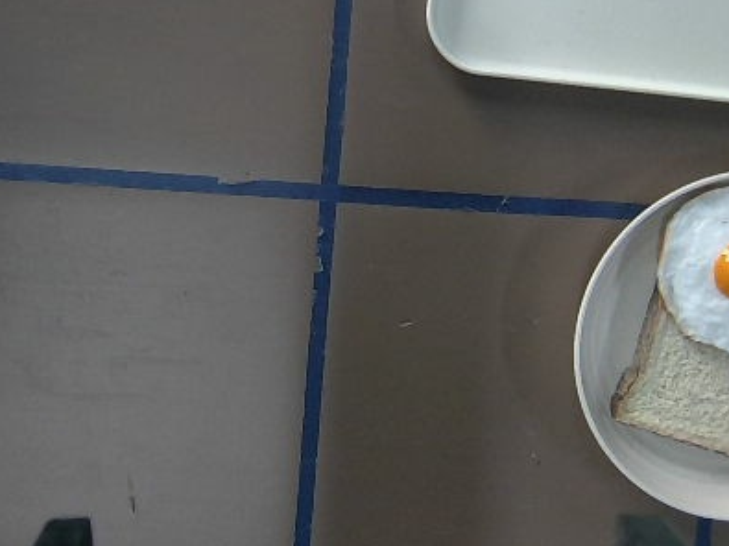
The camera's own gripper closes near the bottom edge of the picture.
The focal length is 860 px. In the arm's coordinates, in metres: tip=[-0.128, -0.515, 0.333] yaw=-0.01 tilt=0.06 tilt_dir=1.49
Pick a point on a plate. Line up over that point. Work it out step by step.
Plate: at (598, 321)
Going straight down, the gripper lands at: (304, 298)
Error right in the picture: about 0.166 m
Error up in the picture: about -0.014 m
Picture right, in the arm's axes = (cos(yaw), sin(yaw)) = (cos(-0.01), sin(-0.01)) = (1.000, -0.010)
Picture up, in the arm's axes = (-sin(yaw), cos(yaw)) = (0.010, 1.000)
Move = error right * picture right + error up * picture up = 0.166 * (1.000, -0.010) + (-0.014) * (0.010, 1.000) = (0.166, -0.016) m
Goal = tip + move = (-0.128, -0.515) + (0.166, -0.016) = (0.038, -0.531) m
Distance to move = sqrt(0.166^2 + (-0.016)^2) = 0.167 m
Lined up to begin with (within 0.02 m)? 0.167 >= 0.02, so no
